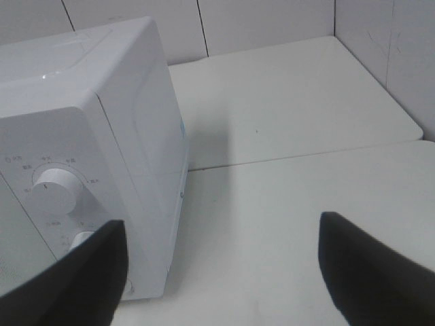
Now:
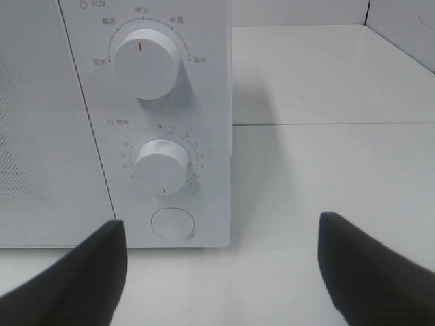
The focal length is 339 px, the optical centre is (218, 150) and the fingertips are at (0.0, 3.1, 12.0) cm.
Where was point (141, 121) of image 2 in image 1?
[68, 222]
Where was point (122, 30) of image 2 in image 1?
[37, 171]
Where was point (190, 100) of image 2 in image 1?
[97, 205]
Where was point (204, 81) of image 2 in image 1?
[101, 191]
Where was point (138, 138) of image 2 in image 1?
[70, 232]
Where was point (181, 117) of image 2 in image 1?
[95, 216]
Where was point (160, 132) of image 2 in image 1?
[84, 226]
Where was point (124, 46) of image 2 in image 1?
[35, 186]
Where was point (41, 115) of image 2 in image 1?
out of view
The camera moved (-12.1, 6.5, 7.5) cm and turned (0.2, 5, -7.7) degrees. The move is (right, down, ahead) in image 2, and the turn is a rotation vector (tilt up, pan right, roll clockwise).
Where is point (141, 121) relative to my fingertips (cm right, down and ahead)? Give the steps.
Match in image 1: (68, 222)
Lens distortion: small
Without the rotation = (68, 222) rotated by (-0.2, -5, 7.7) degrees = (22, 203)
Parallax in x = 22 - 141 = -119 px
Pixels from centre = 22 - 218 = -196 px
Depth = (focal length * move right - pixels from centre * move ahead) / parallax = (339 * (-12.1) - (-196) * 7.5) / (-119) = (-4101.9 - (-1470)) / (-119) = -2631.9 / (-119) = 22.1 cm
Right of the camera = (x - centre x) * depth / focal length = (141 - 218) * 22.1 / 339 = -5.0 cm
Down from the camera = (y - centre y) * depth / focal length = (121 - 150) * 22.1 / 339 = -1.9 cm
Offset = (right, down, depth) - fingertips = (-5.0, -1.9, 22.1) - (0.0, 3.1, 12.0) = (-5.0, -5.0, 10.1) cm
Between the fingers? no
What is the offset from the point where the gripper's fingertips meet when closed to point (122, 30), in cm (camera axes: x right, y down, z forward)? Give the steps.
Match in image 1: (37, 171)
Lens distortion: small
Without the rotation = (37, 171) rotated by (-0.2, -5, 7.7) degrees = (-4, 146)
Parallax in x = -4 - 122 = -126 px
Pixels from centre = -4 - 218 = -222 px
Depth = (focal length * move right - pixels from centre * move ahead) / parallax = (339 * (-12.1) - (-222) * 7.5) / (-126) = (-4101.9 - (-1665)) / (-126) = -2436.9 / (-126) = 19.3 cm
Right of the camera = (x - centre x) * depth / focal length = (122 - 218) * 19.3 / 339 = -5.5 cm
Down from the camera = (y - centre y) * depth / focal length = (30 - 150) * 19.3 / 339 = -6.8 cm
Offset = (right, down, depth) - fingertips = (-5.5, -6.8, 19.3) - (0.0, 3.1, 12.0) = (-5.5, -9.9, 7.3) cm
Between the fingers? no
